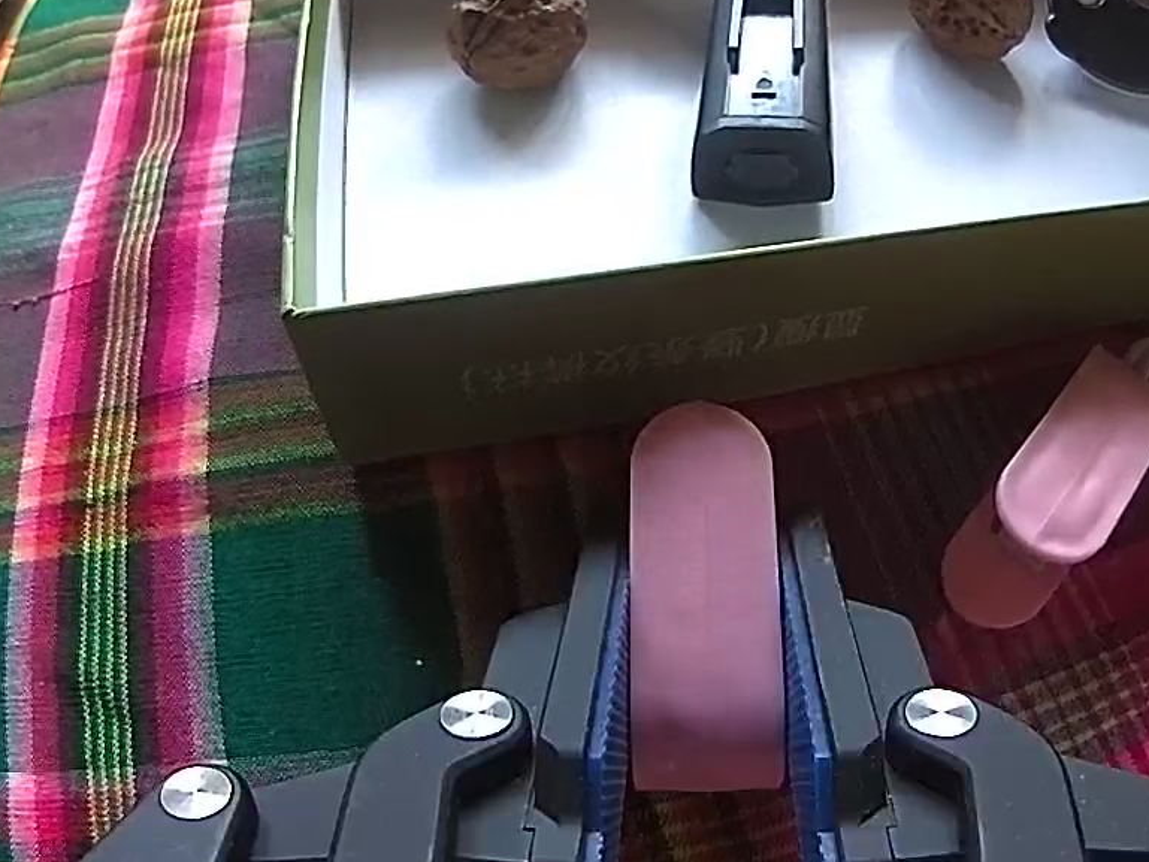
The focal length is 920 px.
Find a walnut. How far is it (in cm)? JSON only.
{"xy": [516, 30], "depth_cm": 17.7}
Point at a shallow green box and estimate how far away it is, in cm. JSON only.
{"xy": [988, 185], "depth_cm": 18.8}
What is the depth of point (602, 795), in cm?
7.2
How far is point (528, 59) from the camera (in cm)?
18.0
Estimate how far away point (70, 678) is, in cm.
10.6
